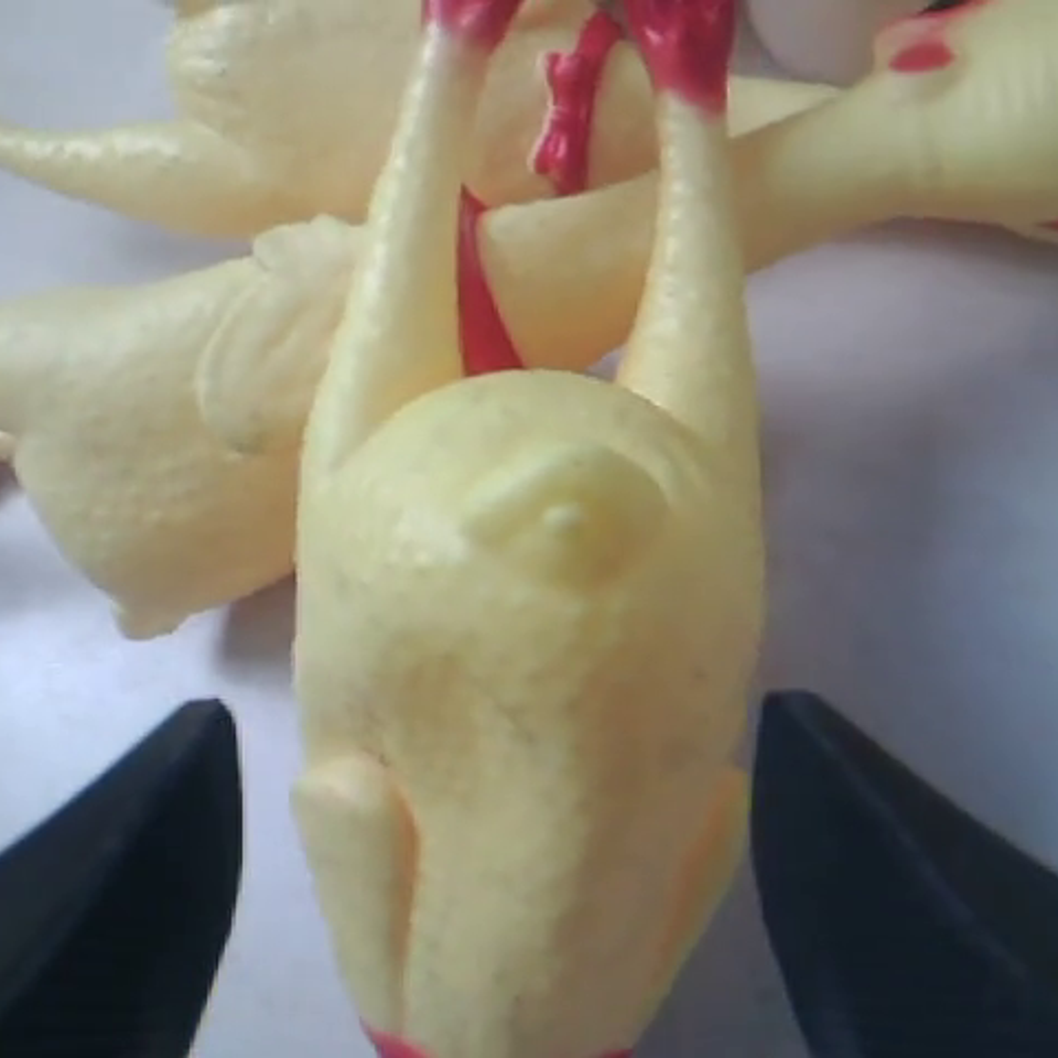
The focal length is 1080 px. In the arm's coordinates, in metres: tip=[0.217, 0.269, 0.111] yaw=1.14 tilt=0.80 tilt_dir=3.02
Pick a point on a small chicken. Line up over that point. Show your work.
Small chicken: at (532, 549)
Where the gripper would land: (572, 811)
Offset right in the picture ≈ 0.000 m
Offset up in the picture ≈ 0.031 m
Picture right, in the arm's axes = (cos(yaw), sin(yaw)) = (cos(1.14), sin(1.14)) = (0.418, 0.909)
Picture up, in the arm's axes = (-sin(yaw), cos(yaw)) = (-0.909, 0.418)
Move = offset right * picture right + offset up * picture up = 0.000 * (0.418, 0.909) + 0.031 * (-0.909, 0.418) = (-0.028, 0.013) m
Goal = tip + move = (0.217, 0.269) + (-0.028, 0.013) = (0.189, 0.282) m
Distance to move = sqrt((-0.028)^2 + 0.013^2) = 0.031 m
Lined up already (within 0.02 m)? 0.031 >= 0.02, so no
